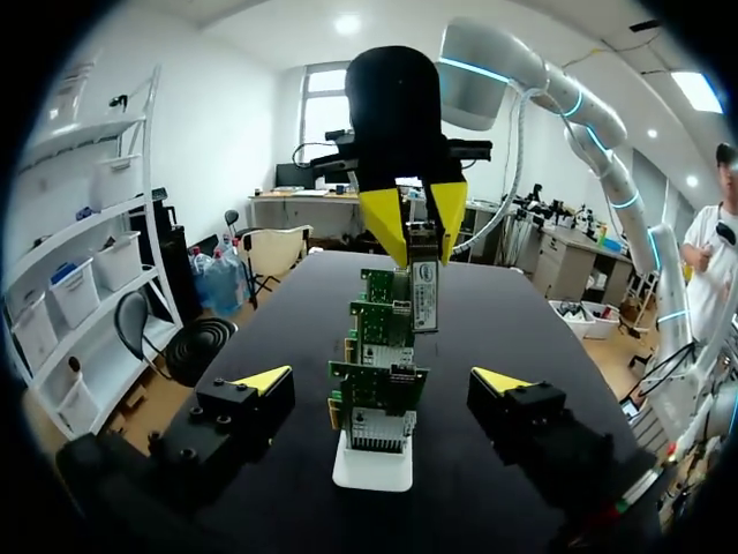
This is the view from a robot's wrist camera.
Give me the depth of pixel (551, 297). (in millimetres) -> Roughly 1655 millimetres
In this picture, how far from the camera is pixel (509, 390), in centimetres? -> Roughly 7.2 centimetres
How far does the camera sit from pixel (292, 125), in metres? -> Roughly 2.691 metres
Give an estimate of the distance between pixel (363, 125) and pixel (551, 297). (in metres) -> Roughly 2.095 metres
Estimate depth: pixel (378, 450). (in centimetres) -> Roughly 18.7 centimetres
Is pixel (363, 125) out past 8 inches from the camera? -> No
